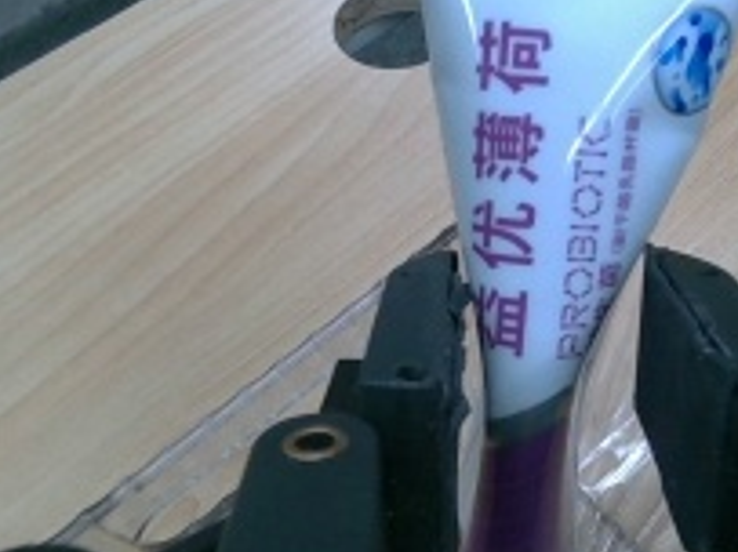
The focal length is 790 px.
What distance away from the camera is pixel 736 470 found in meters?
0.07

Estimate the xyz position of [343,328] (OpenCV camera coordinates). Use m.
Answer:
(-0.007, 0.016, 0.240)

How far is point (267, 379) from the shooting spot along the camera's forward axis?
0.773 ft

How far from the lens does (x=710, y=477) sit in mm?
74

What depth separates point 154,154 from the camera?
0.29m

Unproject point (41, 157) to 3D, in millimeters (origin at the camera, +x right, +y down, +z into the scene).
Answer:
(-113, -42, 291)

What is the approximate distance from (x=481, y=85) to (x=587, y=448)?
15.6 cm

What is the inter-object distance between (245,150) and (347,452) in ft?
0.73

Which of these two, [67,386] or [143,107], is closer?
[67,386]

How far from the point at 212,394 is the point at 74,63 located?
6.06 inches

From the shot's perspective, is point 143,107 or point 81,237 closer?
point 81,237

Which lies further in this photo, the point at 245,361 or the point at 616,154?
the point at 245,361

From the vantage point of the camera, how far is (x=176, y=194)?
0.28 m

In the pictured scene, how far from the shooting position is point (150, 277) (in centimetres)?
26.0

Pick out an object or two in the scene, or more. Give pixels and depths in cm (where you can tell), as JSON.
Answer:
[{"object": "clear plastic tray", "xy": [245, 426]}, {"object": "toothpaste tube", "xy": [568, 147], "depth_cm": 7.6}]

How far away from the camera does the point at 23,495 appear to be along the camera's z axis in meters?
0.23

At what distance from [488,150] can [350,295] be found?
169 mm

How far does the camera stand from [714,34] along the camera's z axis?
0.07 m
